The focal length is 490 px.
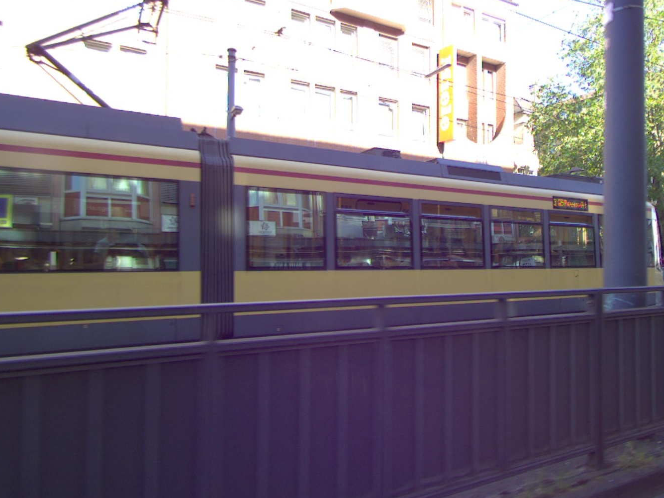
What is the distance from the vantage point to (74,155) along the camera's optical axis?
21.8 feet

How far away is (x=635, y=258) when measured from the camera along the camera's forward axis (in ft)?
10.1

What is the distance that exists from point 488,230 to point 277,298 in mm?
4729

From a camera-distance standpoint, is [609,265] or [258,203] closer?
[609,265]

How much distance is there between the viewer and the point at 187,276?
7.21 m

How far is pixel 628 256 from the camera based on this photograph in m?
3.08

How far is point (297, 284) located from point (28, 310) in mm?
3589

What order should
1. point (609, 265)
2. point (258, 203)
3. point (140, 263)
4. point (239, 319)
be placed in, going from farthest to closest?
point (258, 203)
point (239, 319)
point (140, 263)
point (609, 265)

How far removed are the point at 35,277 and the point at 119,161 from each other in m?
1.77

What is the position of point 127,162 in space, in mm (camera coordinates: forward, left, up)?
(6933, 2799, 1145)

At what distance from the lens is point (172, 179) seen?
7123 mm

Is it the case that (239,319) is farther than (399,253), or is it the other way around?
(399,253)

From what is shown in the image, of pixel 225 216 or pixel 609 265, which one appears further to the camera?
pixel 225 216

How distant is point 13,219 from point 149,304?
74.4 inches

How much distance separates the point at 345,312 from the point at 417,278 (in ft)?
5.26

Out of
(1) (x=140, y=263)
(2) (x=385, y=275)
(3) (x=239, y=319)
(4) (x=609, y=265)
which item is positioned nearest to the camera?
(4) (x=609, y=265)

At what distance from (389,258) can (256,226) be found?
9.32 feet

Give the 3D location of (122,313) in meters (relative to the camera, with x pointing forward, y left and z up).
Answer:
(6.79, 2.80, -0.83)

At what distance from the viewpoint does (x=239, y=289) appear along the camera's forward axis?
7.53 metres

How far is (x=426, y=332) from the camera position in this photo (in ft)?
31.5

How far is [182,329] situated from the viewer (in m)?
7.14

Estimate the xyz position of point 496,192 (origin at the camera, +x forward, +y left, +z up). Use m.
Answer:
(10.07, -3.46, 1.14)

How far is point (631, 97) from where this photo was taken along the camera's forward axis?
10.1 feet
